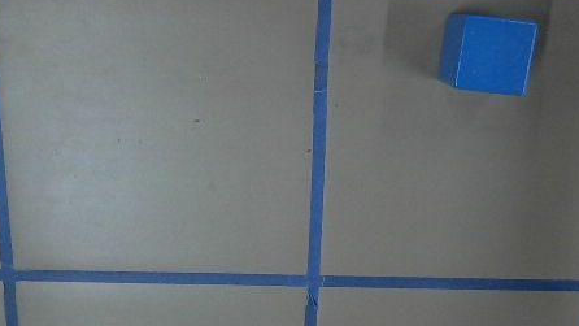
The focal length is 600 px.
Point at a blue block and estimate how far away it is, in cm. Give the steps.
Location: (488, 51)
Opposite edges: (443, 48), (531, 60)
Span in pixels = sqrt((531 - 443)**2 + (60 - 48)**2) = 89 px
Actual span ~ 6.2 cm
Depth = focal length * actual span / span in pixels = 600 * 6.2 / 89 = 41.8 cm
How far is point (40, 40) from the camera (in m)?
0.45
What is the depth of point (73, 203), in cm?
47.5
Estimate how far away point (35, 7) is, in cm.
44.0
